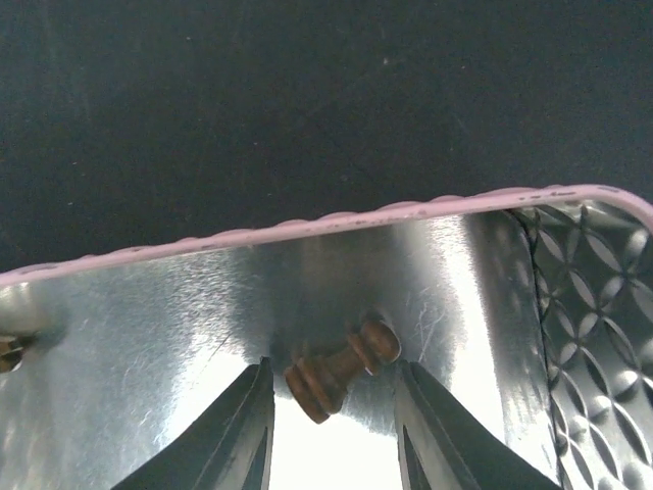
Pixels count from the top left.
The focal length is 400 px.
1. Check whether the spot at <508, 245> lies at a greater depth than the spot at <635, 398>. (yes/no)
Yes
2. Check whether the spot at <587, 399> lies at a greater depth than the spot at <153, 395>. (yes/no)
No
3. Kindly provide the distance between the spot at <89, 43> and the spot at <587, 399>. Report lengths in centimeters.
14.9 cm
